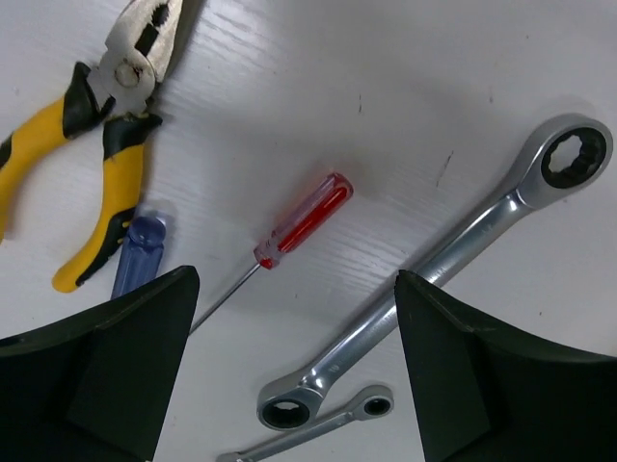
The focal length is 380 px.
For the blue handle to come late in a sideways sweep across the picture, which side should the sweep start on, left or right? right
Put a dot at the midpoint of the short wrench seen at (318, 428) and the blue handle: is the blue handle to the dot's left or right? left
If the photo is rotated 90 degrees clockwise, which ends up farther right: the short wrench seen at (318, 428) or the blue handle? the blue handle
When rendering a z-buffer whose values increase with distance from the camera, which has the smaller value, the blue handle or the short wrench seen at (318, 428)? the blue handle
